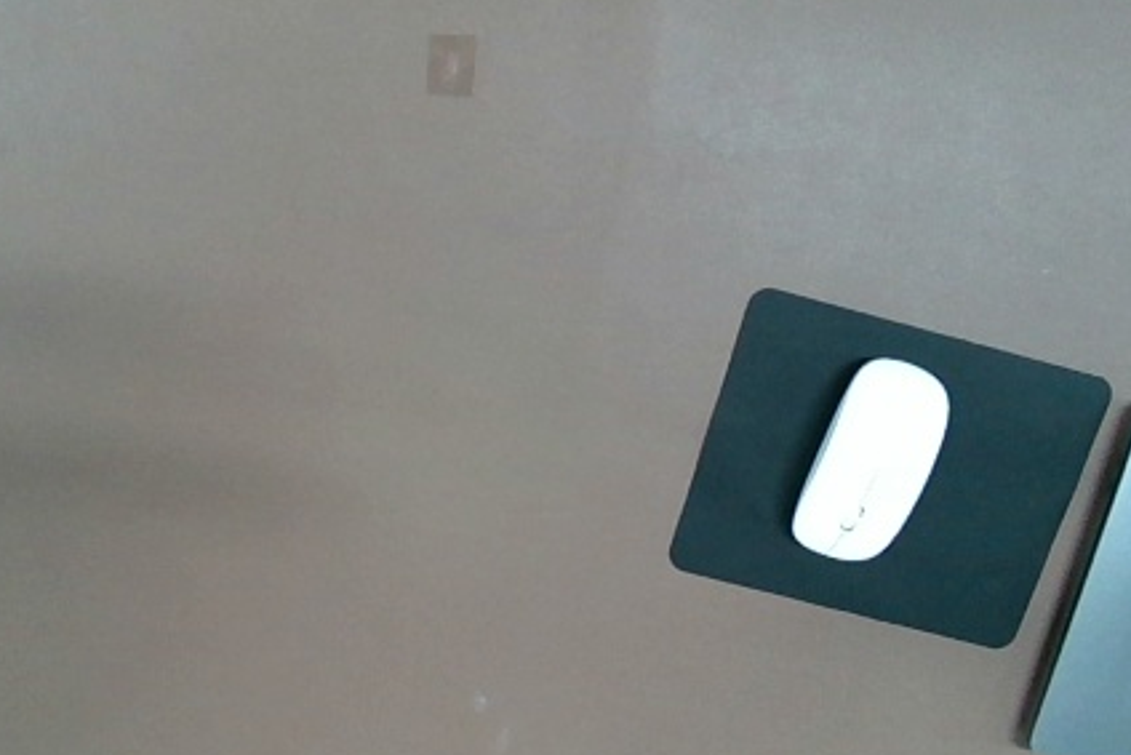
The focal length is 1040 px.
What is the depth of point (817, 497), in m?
0.549
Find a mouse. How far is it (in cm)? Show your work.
Location: (873, 457)
Endpoints: (833, 558), (915, 366)
Apparent size = √((915 − 833)² + (558 − 366)²) = 209 px
Physical size ≈ 11.1 cm
Depth = focal length × physical size ÷ apparent size = 1040 × 11.1 ÷ 209 = 55.2 cm
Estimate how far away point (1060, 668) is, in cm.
58.5
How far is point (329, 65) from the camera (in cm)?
52.4
